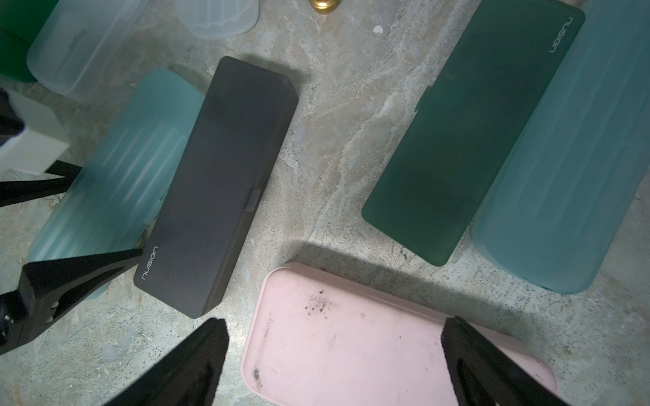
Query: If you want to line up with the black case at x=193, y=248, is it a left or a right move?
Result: left
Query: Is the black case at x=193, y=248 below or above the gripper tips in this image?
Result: above
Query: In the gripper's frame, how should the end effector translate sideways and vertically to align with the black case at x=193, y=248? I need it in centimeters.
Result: left 11.0cm / down 2.7cm
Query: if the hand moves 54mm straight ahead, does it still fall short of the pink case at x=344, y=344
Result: nope
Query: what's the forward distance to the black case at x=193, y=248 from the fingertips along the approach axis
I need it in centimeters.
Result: 8.6cm
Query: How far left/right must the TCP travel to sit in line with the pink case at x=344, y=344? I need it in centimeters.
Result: right 1.1cm
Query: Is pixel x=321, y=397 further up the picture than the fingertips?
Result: nope
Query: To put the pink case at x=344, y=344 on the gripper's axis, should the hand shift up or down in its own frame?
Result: down
